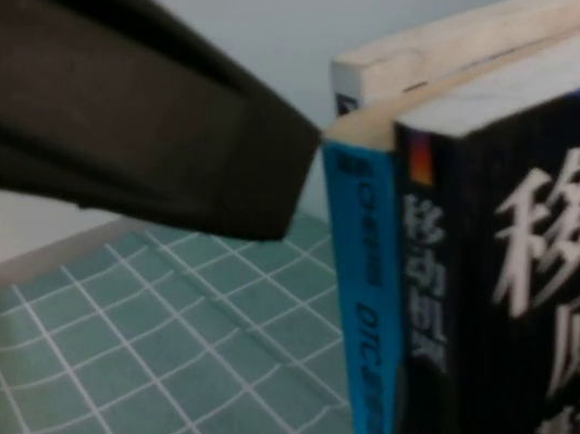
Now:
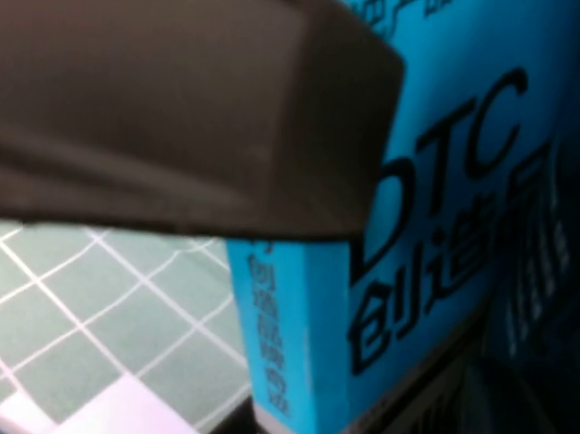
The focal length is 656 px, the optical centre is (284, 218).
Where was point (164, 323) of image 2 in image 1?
[264, 429]
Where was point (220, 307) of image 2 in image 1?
[315, 418]
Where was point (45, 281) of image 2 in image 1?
[162, 382]
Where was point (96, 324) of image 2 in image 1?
[204, 425]
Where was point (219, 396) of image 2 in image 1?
out of view
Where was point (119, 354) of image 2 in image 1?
out of view
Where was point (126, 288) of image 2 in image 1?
[231, 394]
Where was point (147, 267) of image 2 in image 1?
[251, 376]
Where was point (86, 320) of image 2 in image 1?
[196, 420]
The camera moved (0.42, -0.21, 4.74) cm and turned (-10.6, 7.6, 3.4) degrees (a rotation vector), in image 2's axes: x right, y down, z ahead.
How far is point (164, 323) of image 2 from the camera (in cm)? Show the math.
Same point in image 1: (264, 429)
Lens distortion: small
With the camera's turn undone = (264, 429) rotated by (10.6, -7.6, -3.4) degrees = (187, 306)
Shift in x = 187 - 164 = 23 px
Pixels from centre = 187 - 284 = -97 px
Depth = (focal length * move right - pixels from centre * move ahead) / shift = (656 * 0.42 - (-97) * 4.74) / 23 = (275.52 - (-459.78)) / 23 = 735.3 / 23 = 32.0 cm
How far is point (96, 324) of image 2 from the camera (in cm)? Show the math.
Same point in image 1: (204, 425)
Lens distortion: small
With the camera's turn undone = (204, 425) rotated by (10.6, -7.6, -3.4) degrees = (127, 308)
Shift in x = 127 - 96 = 31 px
Pixels from centre = 127 - 284 = -157 px
Depth = (focal length * move right - pixels from centre * move ahead) / shift = (656 * 0.42 - (-157) * 4.74) / 31 = (275.52 - (-744.18)) / 31 = 1019.7 / 31 = 32.9 cm
